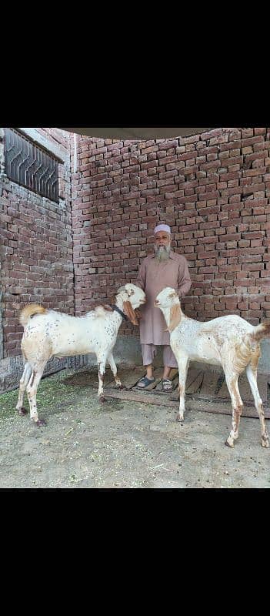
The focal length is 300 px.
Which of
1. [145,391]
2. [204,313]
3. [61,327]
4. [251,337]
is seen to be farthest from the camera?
[204,313]

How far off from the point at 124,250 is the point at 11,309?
2.06 m

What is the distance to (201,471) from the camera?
211 centimetres

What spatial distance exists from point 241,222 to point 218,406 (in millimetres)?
2617

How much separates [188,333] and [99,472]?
151cm

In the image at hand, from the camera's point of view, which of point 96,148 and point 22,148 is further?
point 96,148

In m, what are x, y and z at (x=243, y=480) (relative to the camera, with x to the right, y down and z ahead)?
(0.73, 1.16, 2.00)

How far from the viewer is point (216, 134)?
14.6ft

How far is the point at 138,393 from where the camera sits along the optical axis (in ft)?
12.4

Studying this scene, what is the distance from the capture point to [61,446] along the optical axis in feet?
8.28

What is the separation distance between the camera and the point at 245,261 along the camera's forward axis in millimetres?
4324

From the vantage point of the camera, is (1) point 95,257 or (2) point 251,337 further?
(1) point 95,257

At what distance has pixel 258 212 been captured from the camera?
166 inches

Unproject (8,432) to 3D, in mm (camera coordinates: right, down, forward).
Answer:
(-1187, 1169, 2809)

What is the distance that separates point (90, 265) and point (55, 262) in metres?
0.62

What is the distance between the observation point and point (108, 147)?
516 cm

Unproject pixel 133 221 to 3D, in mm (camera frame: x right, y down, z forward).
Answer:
(-26, -1452, 5008)

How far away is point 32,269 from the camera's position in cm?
450

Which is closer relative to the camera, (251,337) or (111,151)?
(251,337)

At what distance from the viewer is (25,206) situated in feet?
14.3

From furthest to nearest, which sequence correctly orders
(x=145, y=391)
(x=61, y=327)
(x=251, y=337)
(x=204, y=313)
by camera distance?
1. (x=204, y=313)
2. (x=145, y=391)
3. (x=61, y=327)
4. (x=251, y=337)

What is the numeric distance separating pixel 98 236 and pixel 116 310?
2.09 m

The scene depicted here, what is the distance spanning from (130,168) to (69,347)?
3.37m
